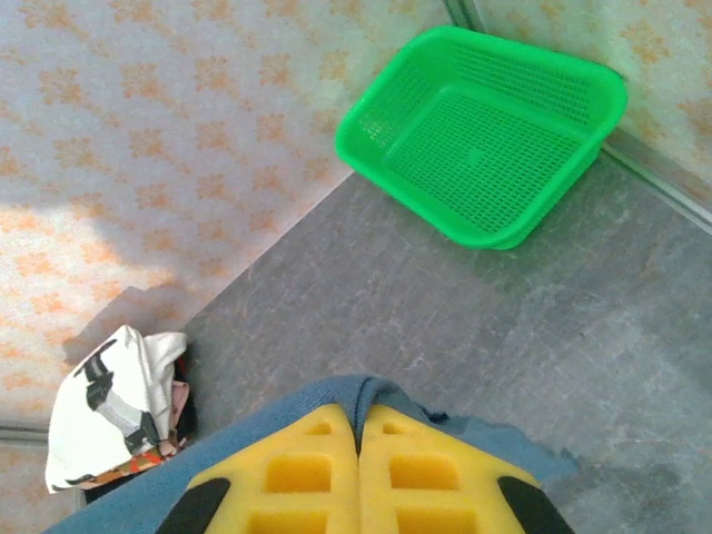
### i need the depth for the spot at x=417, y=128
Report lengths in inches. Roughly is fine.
29

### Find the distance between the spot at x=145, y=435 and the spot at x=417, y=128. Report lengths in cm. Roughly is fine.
67

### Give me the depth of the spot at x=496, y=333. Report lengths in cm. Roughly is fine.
54

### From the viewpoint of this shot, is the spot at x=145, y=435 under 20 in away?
no

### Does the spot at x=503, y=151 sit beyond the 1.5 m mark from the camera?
no

